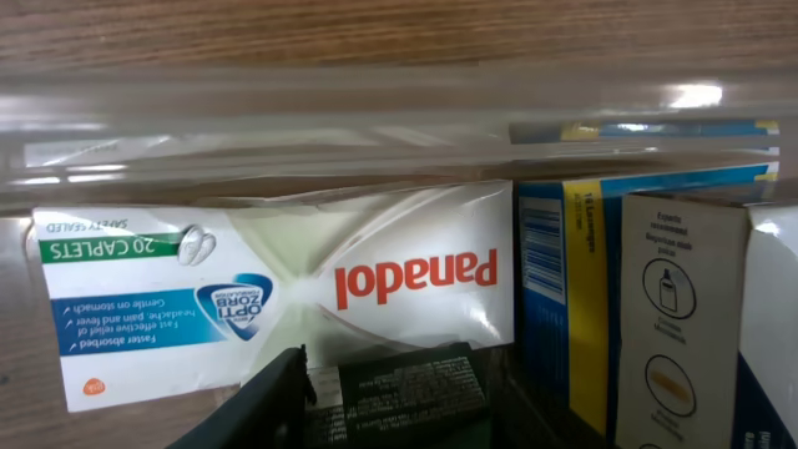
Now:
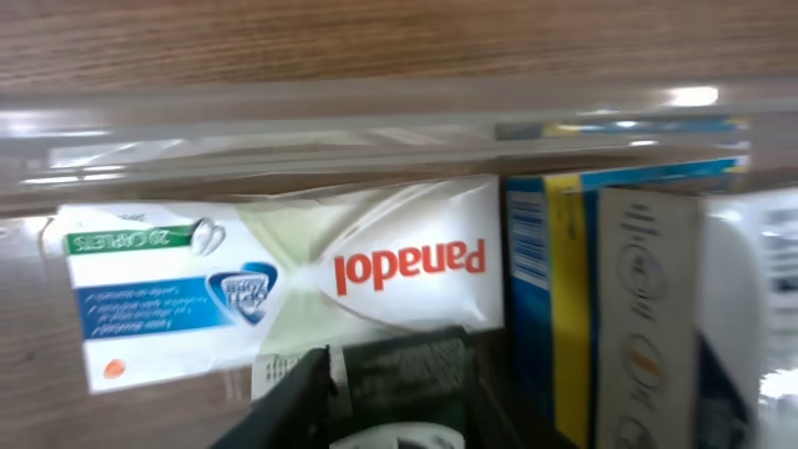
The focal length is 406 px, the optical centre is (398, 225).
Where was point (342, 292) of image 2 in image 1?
[342, 306]
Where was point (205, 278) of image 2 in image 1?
[193, 291]
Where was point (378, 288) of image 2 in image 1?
[381, 302]
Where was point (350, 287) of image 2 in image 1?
[352, 301]
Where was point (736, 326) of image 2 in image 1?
[780, 351]
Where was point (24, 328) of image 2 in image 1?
[0, 349]
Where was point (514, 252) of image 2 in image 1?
[528, 263]
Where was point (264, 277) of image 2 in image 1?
[258, 290]
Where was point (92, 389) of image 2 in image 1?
[71, 410]
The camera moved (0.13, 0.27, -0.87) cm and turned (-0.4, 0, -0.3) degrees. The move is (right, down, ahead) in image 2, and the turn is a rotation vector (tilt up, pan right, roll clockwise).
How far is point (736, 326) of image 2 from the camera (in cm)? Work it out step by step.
Match in image 1: (780, 351)
Lens distortion: small
Without the rotation = (780, 351) rotated by (0.4, 0, 0.3) degrees = (779, 350)
Shift in x = 779 - 736 = 43 px
Pixels from centre = 779 - 398 = 381 px
Depth = (focal length * move right - pixels from centre * move ahead) / shift = (406 * 0.13 - 381 * (-0.87)) / 43 = (52.78 - (-331.47)) / 43 = 384.25 / 43 = 8.9 cm
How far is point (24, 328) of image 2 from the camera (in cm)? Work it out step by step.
Match in image 1: (0, 349)
Lens distortion: small
Without the rotation = (0, 349) rotated by (0.4, 0, 0.3) degrees = (0, 344)
Shift in x = 0 - 24 = -24 px
Pixels from centre = 0 - 398 = -398 px
Depth = (focal length * move right - pixels from centre * move ahead) / shift = (406 * 0.13 - (-398) * (-0.87)) / (-24) = (52.78 - 346.26) / (-24) = -293.48 / (-24) = 12.2 cm
